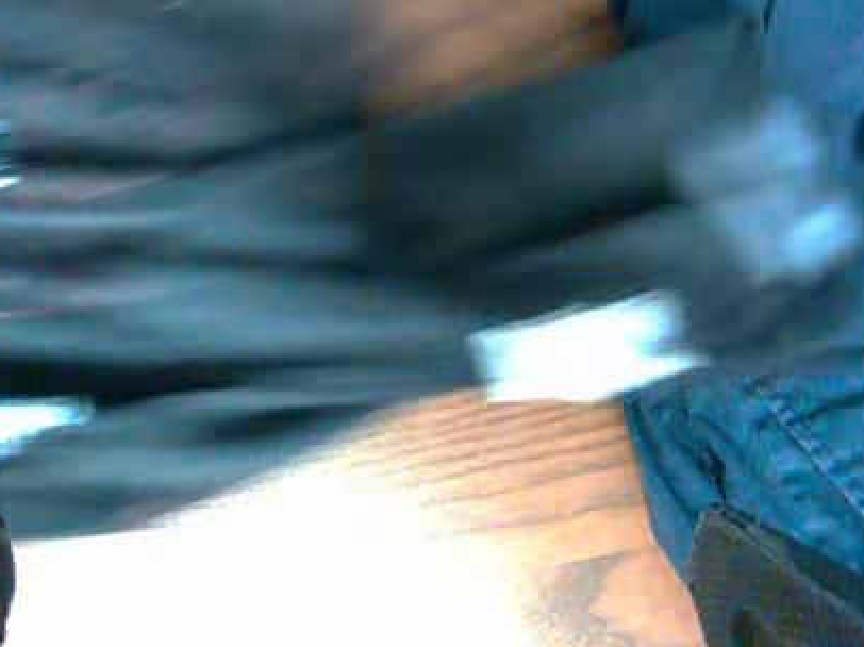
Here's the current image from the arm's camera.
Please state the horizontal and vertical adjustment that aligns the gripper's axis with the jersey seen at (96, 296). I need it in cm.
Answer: left by 10.0 and down by 3.7
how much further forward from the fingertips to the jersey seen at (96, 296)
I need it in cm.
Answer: 17.9
